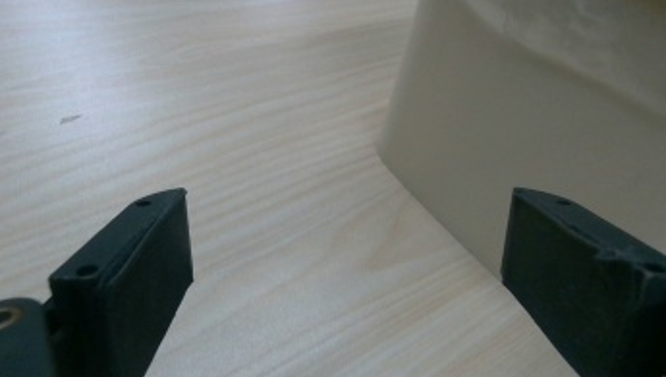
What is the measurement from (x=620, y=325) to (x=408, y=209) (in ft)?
0.522

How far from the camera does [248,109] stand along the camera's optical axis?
0.831 ft

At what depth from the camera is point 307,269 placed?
0.629ft

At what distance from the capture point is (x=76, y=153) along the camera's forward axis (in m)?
0.208

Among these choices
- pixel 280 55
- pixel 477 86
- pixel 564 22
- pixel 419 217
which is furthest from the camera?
pixel 280 55

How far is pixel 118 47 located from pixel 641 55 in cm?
27.9

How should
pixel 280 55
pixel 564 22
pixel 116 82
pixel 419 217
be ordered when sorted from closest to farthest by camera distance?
pixel 564 22 → pixel 419 217 → pixel 116 82 → pixel 280 55

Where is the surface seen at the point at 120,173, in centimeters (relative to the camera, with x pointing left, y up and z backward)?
(10.7, 0.8, -20.6)

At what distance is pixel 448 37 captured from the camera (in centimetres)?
17.3

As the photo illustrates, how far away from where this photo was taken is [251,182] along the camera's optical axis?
0.217m

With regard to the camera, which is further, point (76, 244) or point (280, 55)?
point (280, 55)

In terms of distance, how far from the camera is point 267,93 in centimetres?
26.7

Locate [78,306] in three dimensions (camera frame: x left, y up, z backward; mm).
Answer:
(38, -18, -61)

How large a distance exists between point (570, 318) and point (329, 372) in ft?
0.359

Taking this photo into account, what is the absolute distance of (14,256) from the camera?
0.169 metres

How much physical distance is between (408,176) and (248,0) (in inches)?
8.38

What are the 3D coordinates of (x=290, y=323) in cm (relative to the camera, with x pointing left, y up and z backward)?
(1.8, -5.6, -17.4)

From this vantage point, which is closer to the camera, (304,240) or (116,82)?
(304,240)

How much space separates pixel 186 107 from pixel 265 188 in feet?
0.250

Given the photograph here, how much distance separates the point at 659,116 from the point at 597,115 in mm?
17

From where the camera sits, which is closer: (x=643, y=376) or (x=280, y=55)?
(x=643, y=376)

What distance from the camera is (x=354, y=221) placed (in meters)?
0.214

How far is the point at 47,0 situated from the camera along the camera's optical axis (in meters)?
0.288
